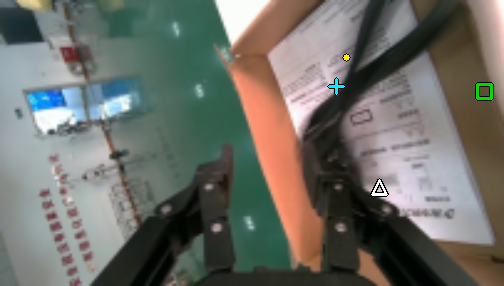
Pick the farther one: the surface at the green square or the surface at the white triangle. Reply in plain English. Looking at the surface at the green square and the surface at the white triangle, the one further back is the surface at the white triangle.
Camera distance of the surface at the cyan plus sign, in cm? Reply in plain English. The surface at the cyan plus sign sits 23.5 cm from the camera.
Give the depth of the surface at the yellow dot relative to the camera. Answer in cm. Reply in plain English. The distance between the lens and the surface at the yellow dot is 22.0 cm.
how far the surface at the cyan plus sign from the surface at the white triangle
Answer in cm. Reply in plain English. A string stretched from the surface at the cyan plus sign to the surface at the white triangle would measure 9.7 cm.
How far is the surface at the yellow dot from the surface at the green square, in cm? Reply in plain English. The distance of the surface at the yellow dot from the surface at the green square is about 9.9 cm.
